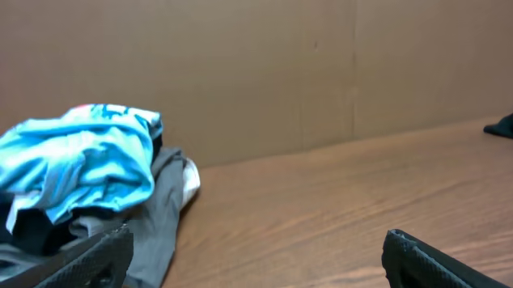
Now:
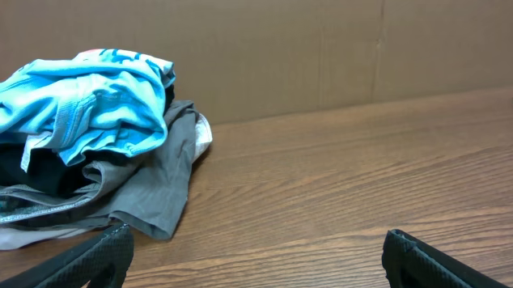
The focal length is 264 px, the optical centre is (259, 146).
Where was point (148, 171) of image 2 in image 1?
[135, 222]
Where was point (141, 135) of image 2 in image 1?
[128, 188]
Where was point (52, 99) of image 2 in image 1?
[42, 159]
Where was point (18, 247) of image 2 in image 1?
out of view
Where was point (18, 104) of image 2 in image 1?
[8, 165]
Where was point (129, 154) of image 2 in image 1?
[116, 209]
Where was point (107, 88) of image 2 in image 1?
[96, 147]
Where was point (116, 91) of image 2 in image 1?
[104, 148]
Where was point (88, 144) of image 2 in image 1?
[76, 201]
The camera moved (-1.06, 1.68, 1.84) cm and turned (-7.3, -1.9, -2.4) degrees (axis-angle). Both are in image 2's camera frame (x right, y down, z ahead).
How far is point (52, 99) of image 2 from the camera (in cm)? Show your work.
In image 1: (42, 159)
Lens distortion: small
Corrected for the turn = (42, 159) rotated by (7.3, 1.9, 2.4) degrees = (56, 117)
Shift in y = 117 - 99 = 18 px
Pixels from centre = 117 - 146 = -29 px
Depth = (focal length · move down - pixels from centre · move ahead) / shift = (264 · 1.68 - (-29) · 1.84) / 18 = (443.52 - (-53.36)) / 18 = 496.88 / 18 = 27.6 cm
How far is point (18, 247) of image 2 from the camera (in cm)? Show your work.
In image 1: out of view, so can't triangulate
Depth by eye ≈ 32.8 cm
